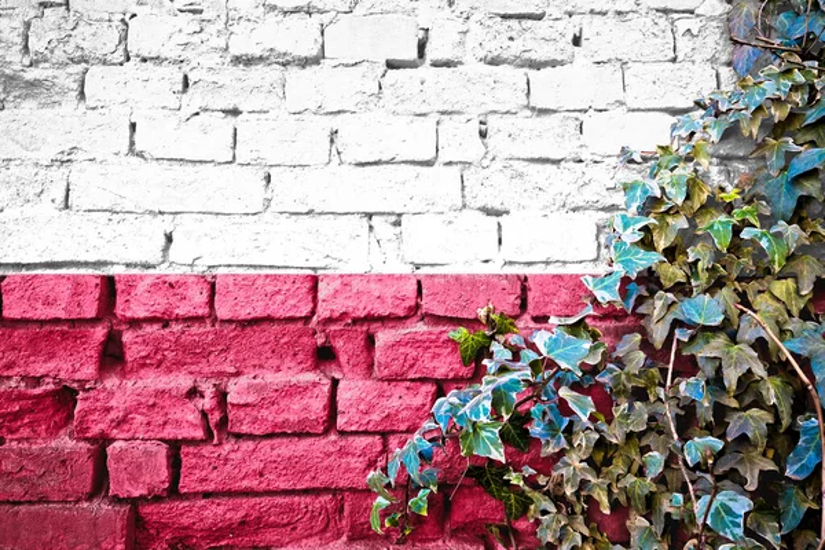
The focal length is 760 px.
How far off is the red painted brick @ (279, 464) from whoever took this picture (inches)?
36in
Along whichever side is longest, how long is the ivy leaf @ (805, 451) (inches)?
3in
Guess how far the ivy leaf @ (805, 451) is from the lens. (Unit: inches)
36in
How long is the white painted brick @ (272, 241) please (inches)?
10in
Measure the red painted brick @ (279, 464) for me, longest side. (Unit: inches)
10in
What's the range from the camera to the vine stem @ (674, 426) (inches)?
36in
